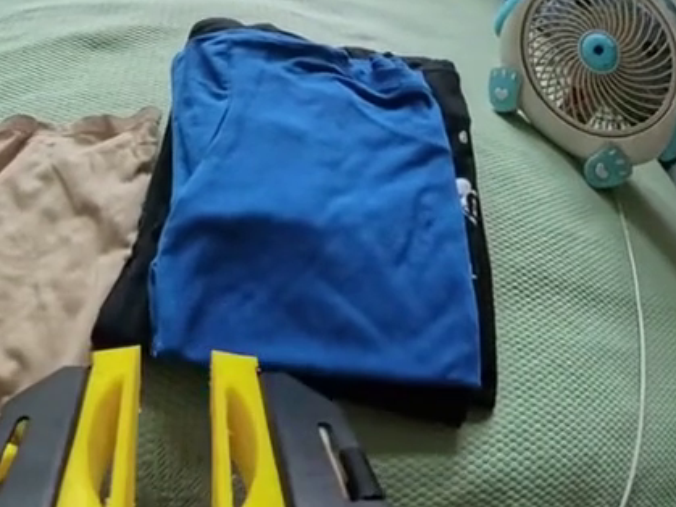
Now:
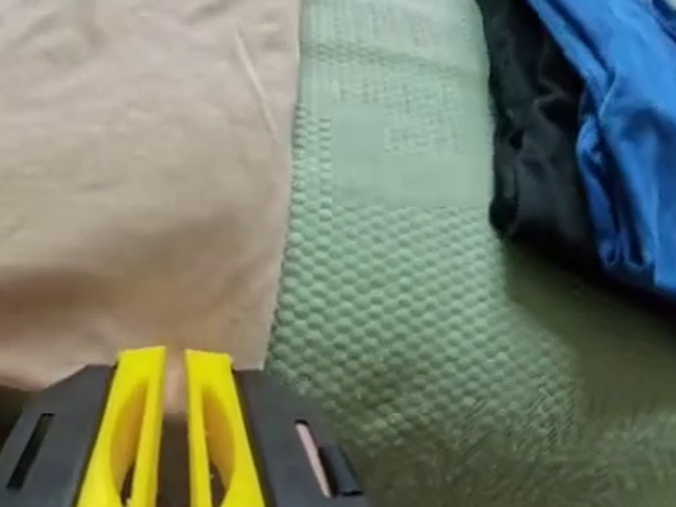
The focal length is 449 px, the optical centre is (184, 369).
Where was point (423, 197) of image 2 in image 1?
[56, 317]
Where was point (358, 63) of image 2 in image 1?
[49, 216]
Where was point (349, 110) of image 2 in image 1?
[27, 258]
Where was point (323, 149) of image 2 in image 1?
[0, 292]
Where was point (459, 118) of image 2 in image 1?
[111, 246]
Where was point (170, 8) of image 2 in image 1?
out of view
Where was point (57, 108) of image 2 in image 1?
out of view
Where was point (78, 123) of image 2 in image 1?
out of view
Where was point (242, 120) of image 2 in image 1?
out of view
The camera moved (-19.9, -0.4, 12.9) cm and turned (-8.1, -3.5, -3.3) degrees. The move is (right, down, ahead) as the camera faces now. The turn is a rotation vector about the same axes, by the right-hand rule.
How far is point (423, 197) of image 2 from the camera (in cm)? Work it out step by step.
Same point in image 1: (56, 317)
Lens distortion: too large to triangulate
Depth ≈ 20.5 cm
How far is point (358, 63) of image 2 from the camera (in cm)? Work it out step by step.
Same point in image 1: (49, 216)
Lens distortion: too large to triangulate
Depth ≈ 23.4 cm
